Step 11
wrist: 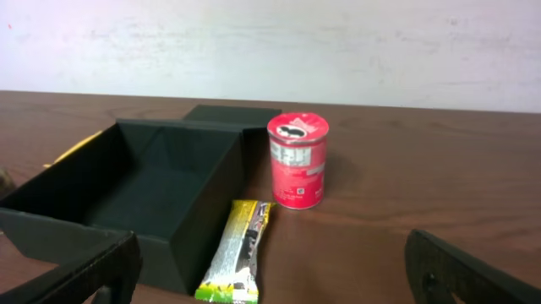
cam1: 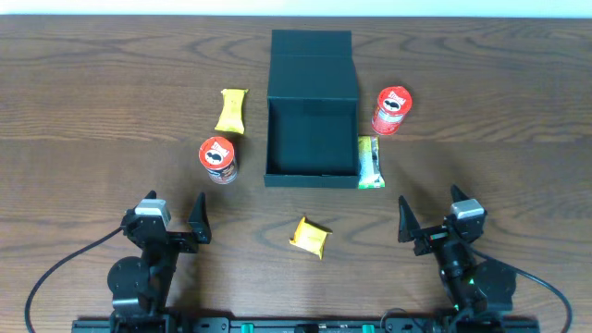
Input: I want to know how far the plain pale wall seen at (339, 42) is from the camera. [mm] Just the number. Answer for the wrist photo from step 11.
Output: 552
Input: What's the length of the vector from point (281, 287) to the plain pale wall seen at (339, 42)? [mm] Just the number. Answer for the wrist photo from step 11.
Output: 474
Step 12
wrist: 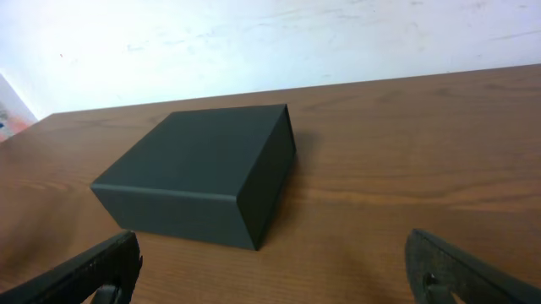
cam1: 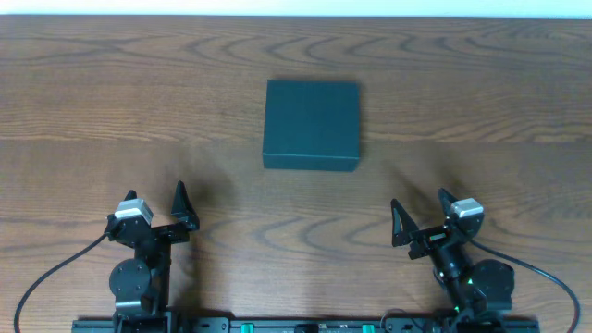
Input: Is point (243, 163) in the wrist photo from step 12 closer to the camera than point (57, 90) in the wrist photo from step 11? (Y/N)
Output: Y
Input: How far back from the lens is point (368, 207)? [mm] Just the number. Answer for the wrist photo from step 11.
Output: 342
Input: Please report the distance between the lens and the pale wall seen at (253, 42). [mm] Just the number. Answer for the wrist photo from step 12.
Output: 621
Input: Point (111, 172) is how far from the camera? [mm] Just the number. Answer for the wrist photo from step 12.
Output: 336
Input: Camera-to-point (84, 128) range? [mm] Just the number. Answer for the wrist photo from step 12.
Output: 719
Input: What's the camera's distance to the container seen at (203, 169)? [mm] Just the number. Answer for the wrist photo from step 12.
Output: 298
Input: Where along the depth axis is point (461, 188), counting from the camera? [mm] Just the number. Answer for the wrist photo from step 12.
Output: 298
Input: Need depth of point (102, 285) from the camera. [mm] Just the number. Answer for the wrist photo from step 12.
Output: 75
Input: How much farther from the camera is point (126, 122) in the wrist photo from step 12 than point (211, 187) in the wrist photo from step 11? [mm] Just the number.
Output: 412
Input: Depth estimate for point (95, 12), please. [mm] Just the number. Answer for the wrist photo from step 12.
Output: 705
